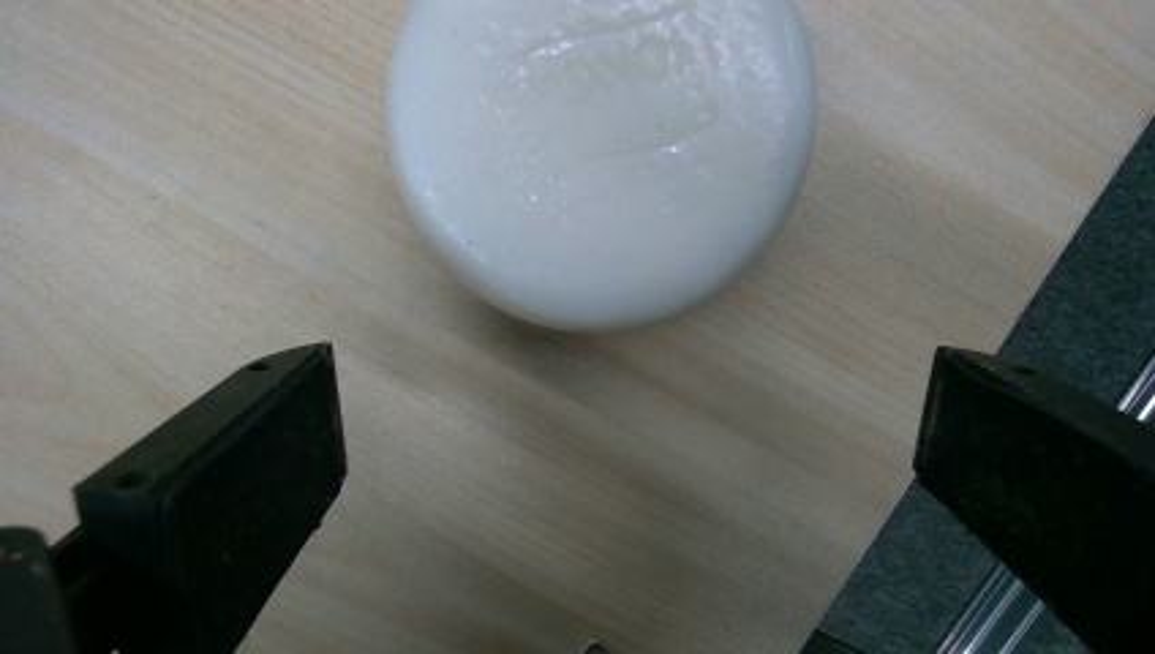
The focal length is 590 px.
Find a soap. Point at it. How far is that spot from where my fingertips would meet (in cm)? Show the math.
Where the fingertips would meet: at (623, 361), depth: about 11.2 cm
Soap: at (600, 121), depth: about 8.3 cm
Ahead = object depth - fingertip depth = 8.3 - 11.2 = -2.9 cm
Right of the fingertips: about -0.5 cm
Down from the fingertips: about -3.5 cm
Distance = sqrt(ahead^2 + right^2 + down^2) = sqrt((-2.9)^2 + (-0.5)^2 + (-3.5)^2) = 4.6 cm
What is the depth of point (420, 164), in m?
0.085
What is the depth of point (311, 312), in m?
0.124
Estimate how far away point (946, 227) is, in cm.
12.0
